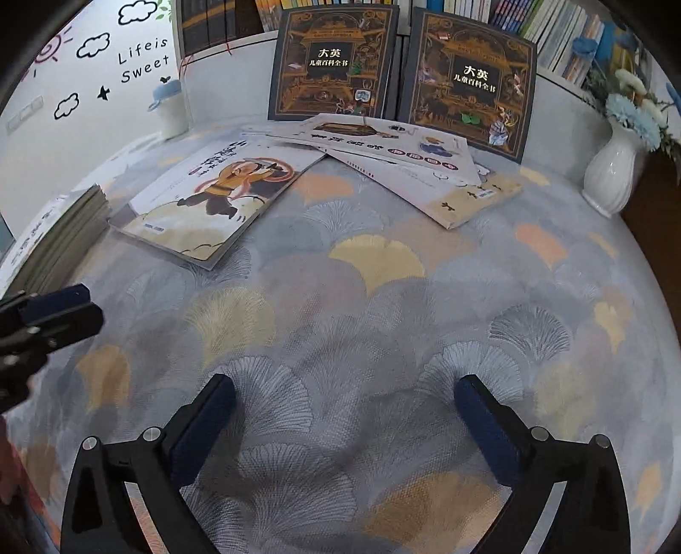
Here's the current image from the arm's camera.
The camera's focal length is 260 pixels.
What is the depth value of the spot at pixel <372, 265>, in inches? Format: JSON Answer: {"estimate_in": 6.0}
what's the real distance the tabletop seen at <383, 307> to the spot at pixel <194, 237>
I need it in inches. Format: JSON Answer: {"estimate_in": 5.3}
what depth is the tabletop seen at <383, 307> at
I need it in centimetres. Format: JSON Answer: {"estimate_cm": 13.4}
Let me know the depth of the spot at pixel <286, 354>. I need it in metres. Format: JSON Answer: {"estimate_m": 0.118}
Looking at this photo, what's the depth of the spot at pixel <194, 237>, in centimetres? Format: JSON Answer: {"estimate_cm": 15.7}
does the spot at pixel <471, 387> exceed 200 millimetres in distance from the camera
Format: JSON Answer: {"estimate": false}
